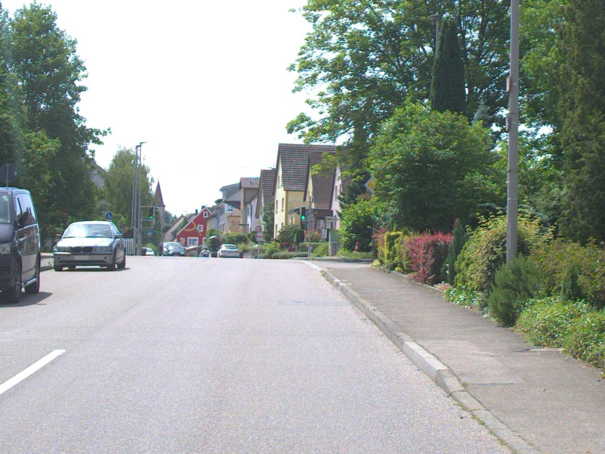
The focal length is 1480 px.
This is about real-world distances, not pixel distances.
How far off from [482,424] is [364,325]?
9.79 meters

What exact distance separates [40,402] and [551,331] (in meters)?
6.56

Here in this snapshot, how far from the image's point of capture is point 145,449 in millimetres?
9147

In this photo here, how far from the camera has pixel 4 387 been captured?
40.4 ft

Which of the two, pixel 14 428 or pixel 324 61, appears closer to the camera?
pixel 14 428

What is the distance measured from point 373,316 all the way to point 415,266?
30.8 ft

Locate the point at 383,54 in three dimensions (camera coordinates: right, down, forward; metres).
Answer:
(3.47, -7.37, 63.64)

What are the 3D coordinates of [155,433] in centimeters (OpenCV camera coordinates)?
(-97, 135, 974)

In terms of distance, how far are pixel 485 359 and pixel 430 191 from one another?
2387cm

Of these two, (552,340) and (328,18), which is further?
(328,18)

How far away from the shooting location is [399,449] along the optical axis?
9.39 m

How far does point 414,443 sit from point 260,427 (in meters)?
1.20

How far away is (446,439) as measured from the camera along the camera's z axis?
32.2ft

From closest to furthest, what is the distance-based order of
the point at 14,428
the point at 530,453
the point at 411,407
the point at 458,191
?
1. the point at 530,453
2. the point at 14,428
3. the point at 411,407
4. the point at 458,191

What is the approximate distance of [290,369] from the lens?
1424 centimetres

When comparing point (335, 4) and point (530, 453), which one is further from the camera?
point (335, 4)

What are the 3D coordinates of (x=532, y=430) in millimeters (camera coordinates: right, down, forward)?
(1592, 1396, 10231)

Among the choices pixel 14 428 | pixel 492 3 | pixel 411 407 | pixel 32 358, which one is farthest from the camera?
pixel 492 3

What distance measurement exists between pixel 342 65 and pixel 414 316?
150ft

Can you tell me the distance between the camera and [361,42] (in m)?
67.4

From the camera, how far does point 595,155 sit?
42.4 metres

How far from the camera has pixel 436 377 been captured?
13.7 meters

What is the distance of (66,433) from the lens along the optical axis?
9820 millimetres
